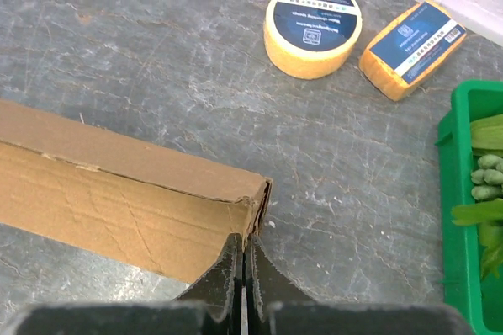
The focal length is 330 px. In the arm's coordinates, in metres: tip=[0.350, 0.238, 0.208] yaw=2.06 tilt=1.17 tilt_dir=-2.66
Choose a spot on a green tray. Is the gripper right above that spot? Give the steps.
Green tray: pixel (491, 315)
Where the gripper would land: (244, 275)
Error right in the image ≈ 0.245 m
Error up in the image ≈ -0.044 m
Image right, in the arm's axes = (cos(yaw), sin(yaw)) = (cos(2.06), sin(2.06)) = (-0.470, 0.883)
Image up, in the arm's axes = (-sin(yaw), cos(yaw)) = (-0.883, -0.470)
Move = error right × image right + error up × image up = 0.245 × (-0.470, 0.883) + (-0.044) × (-0.883, -0.470) = (-0.076, 0.237) m
Target = tip + move = (0.350, 0.238) + (-0.076, 0.237) = (0.274, 0.475) m
Distance to move = √((-0.076)² + 0.237²) = 0.249 m
Lined up (within 0.02 m)? 0.249 ≥ 0.02, so no
